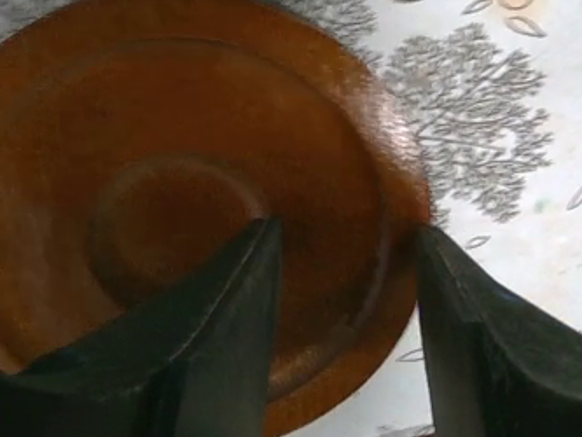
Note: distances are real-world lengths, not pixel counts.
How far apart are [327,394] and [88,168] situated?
7.5cm

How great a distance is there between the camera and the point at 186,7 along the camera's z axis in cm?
13.3

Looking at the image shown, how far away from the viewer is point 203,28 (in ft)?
0.442

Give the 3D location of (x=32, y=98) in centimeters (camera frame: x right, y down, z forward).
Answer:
(-5.2, -2.4, 14.1)

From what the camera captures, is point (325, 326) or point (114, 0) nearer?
point (114, 0)

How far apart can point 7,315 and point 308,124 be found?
3.05 inches

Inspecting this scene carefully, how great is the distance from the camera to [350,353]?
164 millimetres

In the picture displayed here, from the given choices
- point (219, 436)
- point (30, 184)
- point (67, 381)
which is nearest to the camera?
point (67, 381)

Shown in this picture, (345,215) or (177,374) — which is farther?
(345,215)

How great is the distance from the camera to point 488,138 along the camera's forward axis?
6.23 inches

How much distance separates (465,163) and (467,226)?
0.016 m

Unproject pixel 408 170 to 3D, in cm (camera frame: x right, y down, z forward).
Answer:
(2.6, -1.1, 14.9)

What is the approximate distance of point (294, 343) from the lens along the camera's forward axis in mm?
164

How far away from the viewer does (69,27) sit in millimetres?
135

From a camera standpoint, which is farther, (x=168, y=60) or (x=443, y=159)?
(x=443, y=159)

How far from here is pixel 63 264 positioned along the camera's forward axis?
157 mm

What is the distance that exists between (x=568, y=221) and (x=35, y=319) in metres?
0.128

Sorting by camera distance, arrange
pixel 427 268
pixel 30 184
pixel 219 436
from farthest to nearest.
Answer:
pixel 30 184
pixel 427 268
pixel 219 436

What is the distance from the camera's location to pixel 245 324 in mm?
107

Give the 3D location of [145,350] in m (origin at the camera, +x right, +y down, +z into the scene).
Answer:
(-0.016, 0.015, 0.082)

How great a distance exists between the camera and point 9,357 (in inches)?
6.27

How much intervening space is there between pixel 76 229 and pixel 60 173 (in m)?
0.013
